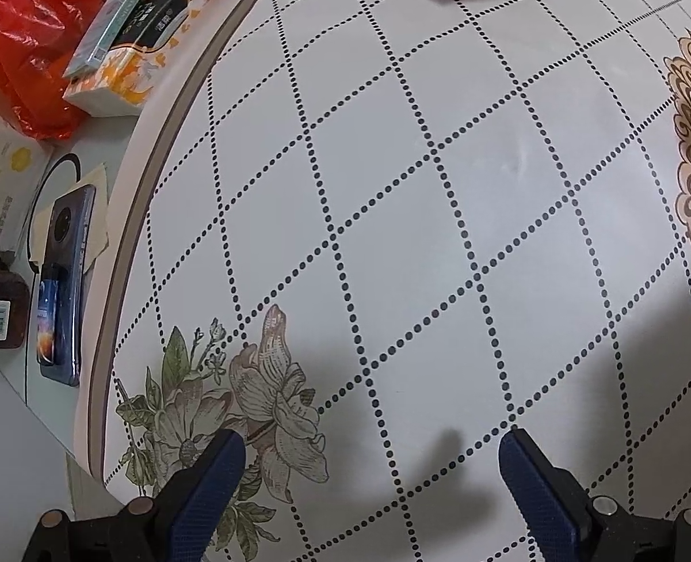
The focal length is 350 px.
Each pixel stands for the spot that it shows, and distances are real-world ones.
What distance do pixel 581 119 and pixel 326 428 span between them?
20.6 cm

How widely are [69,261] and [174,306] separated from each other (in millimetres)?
131

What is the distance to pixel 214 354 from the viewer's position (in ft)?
0.58

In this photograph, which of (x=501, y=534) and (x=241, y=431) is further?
(x=241, y=431)

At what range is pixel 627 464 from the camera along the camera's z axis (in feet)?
0.37

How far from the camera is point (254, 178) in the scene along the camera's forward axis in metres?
0.18

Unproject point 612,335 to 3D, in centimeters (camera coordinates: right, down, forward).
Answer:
(12.1, 2.1, 12.6)

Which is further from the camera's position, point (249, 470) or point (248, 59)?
point (248, 59)

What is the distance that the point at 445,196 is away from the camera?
156 millimetres

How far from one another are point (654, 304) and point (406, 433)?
0.14 meters

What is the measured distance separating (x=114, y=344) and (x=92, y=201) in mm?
121

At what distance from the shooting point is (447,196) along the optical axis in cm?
15.5

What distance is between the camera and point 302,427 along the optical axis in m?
0.16

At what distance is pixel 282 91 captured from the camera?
0.625 feet

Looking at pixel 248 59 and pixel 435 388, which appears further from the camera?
pixel 248 59

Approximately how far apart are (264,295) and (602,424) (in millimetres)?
176

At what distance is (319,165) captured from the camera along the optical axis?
175mm

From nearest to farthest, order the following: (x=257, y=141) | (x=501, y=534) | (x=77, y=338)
(x=501, y=534) → (x=257, y=141) → (x=77, y=338)

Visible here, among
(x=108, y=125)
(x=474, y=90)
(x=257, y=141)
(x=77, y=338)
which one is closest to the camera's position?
(x=474, y=90)

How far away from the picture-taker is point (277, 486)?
0.517 feet

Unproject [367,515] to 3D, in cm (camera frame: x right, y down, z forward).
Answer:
(0.9, 11.2, 14.3)

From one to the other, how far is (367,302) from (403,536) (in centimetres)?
11.6

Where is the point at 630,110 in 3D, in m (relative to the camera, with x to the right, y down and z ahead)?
(0.156, -0.106, 0.134)
